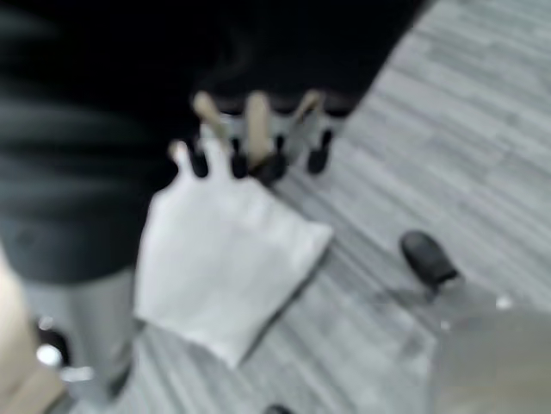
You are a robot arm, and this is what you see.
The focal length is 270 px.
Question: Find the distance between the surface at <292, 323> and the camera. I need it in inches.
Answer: 23.9 in

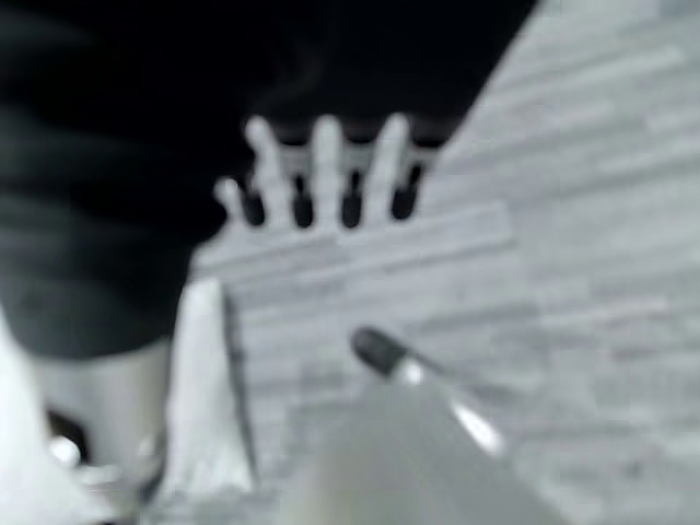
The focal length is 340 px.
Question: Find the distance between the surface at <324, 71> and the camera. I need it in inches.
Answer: 2.8 in

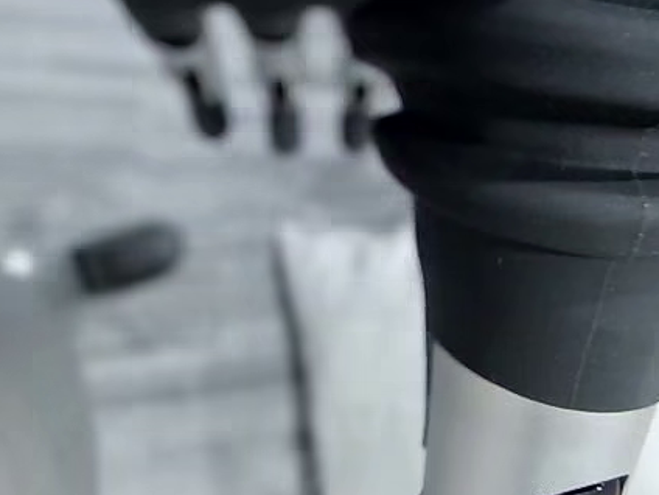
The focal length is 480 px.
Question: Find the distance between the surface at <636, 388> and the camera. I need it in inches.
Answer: 3.3 in

